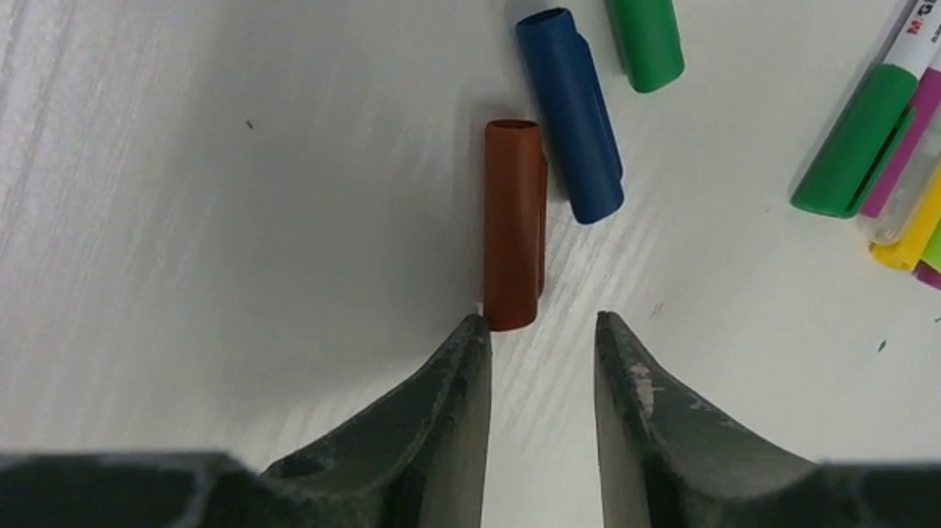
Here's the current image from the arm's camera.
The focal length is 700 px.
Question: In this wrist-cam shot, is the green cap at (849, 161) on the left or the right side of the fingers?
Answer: Right

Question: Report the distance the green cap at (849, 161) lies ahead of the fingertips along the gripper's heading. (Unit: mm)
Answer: 45 millimeters

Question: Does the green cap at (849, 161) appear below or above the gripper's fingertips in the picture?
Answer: Above

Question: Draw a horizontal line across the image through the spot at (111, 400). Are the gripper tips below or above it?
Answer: Above

